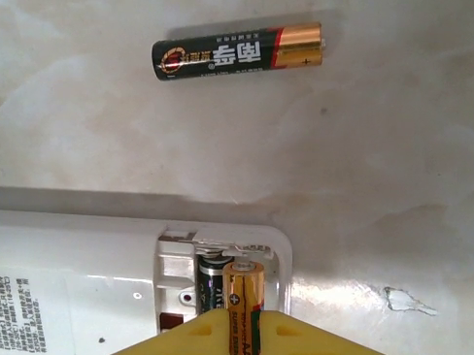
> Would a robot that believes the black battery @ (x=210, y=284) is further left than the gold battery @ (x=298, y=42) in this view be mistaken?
no
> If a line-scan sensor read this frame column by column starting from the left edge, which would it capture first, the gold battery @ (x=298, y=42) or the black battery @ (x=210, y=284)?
the black battery
